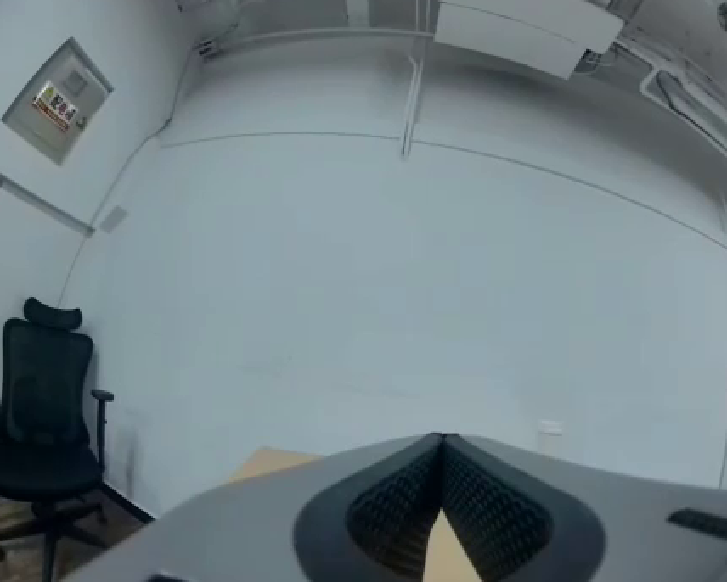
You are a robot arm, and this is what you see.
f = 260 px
Q1. Relative to the camera, is point (333, 87) nearer than point (493, 314)?
A1. No

Q2. How far is point (656, 195) from where the picture was taken?
A2. The depth is 901 mm.

Q3. Of point (569, 442) and point (427, 78), which one is farther from the camera?
A3. I think point (427, 78).

Q4. How far away does point (588, 185) sit from the point where this was shot?
A4. Approximately 985 mm.

Q5. Compute the depth of point (347, 156) in camera coordinates.
A5. The camera is 1203 mm from point (347, 156).

